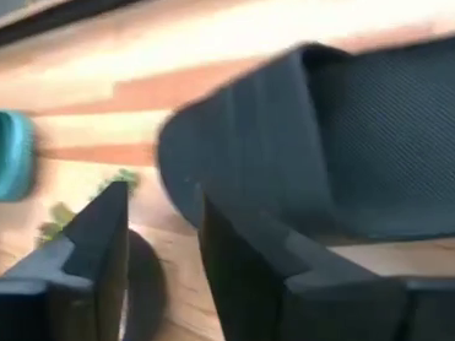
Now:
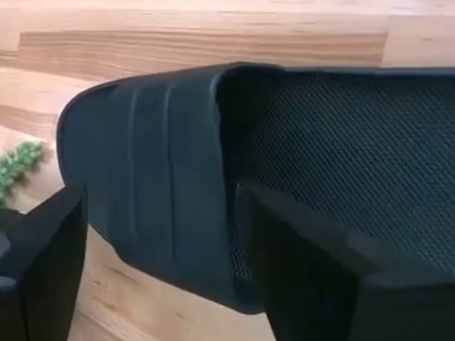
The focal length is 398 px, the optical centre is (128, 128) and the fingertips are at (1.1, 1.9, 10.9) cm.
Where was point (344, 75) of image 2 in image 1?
[404, 48]
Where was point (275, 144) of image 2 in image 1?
[356, 119]
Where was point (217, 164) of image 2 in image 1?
[313, 130]
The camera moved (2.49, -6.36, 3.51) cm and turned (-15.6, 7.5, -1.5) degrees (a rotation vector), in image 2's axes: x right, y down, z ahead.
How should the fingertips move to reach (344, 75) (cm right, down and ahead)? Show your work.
Same point in image 1: (404, 48)
Lens distortion: small
Corrected for the turn = (404, 48) rotated by (15.6, -7.5, 1.5) degrees = (357, -55)
Disparity in y = -55 - 75 = -130 px
Pixels from centre = -55 - 128 = -183 px
Depth = (focal length * move down - pixels from centre * move ahead) / disparity = (398 * (-6.36) - (-183) * 3.51) / (-130) = (-2531.28 - (-642.33)) / (-130) = -1888.95 / (-130) = 14.5 cm
Right of the camera = (x - centre x) * depth / focal length = (344 - 128) * 14.5 / 398 = 7.9 cm
Down from the camera = (y - centre y) * depth / focal length = (75 - 128) * 14.5 / 398 = -1.9 cm
From the fingertips = (right, down, depth) - fingertips = (7.9, -1.9, 14.5) - (1.1, 1.9, 10.9) = (6.8, -3.8, 3.6) cm
If I closed now, would that point be between the fingertips? no
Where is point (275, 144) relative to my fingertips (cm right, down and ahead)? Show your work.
Same point in image 1: (356, 119)
Lens distortion: small
Corrected for the turn = (356, 119) rotated by (15.6, -7.5, 1.5) degrees = (300, 17)
Disparity in y = 17 - 144 = -127 px
Pixels from centre = 17 - 128 = -111 px
Depth = (focal length * move down - pixels from centre * move ahead) / disparity = (398 * (-6.36) - (-111) * 3.51) / (-127) = (-2531.28 - (-389.61)) / (-127) = -2141.67 / (-127) = 16.9 cm
Right of the camera = (x - centre x) * depth / focal length = (275 - 128) * 16.9 / 398 = 6.2 cm
Down from the camera = (y - centre y) * depth / focal length = (144 - 128) * 16.9 / 398 = 0.7 cm
From the fingertips = (right, down, depth) - fingertips = (6.2, 0.7, 16.9) - (1.1, 1.9, 10.9) = (5.1, -1.2, 6.0) cm
If I closed now, would that point be between the fingertips? no
